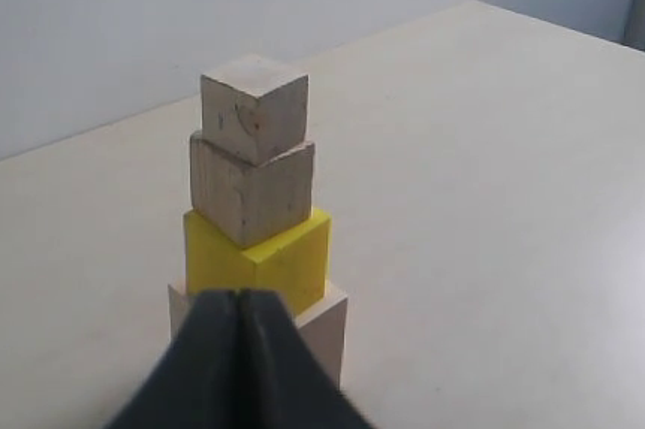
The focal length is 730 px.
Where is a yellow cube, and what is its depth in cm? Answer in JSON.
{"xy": [288, 263], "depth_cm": 40.2}
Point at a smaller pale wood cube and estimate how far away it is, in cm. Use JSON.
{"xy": [255, 99], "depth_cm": 35.1}
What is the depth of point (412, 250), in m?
0.610
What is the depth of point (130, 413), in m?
0.080
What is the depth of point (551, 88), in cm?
86.9
